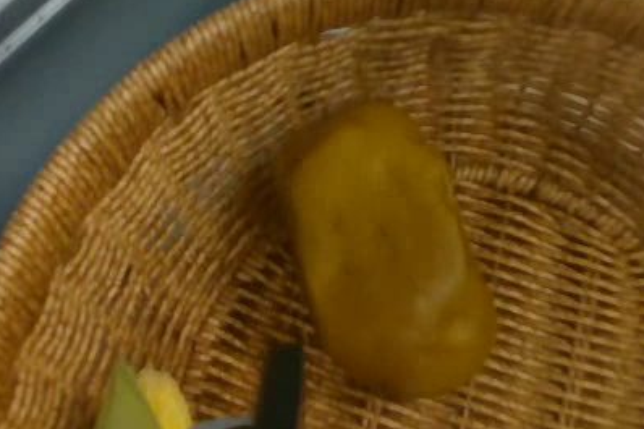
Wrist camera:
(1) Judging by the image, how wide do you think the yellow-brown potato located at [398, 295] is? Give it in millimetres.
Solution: 46
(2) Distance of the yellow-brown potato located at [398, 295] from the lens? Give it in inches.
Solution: 10.5
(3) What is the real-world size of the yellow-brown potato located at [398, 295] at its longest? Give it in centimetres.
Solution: 8.4
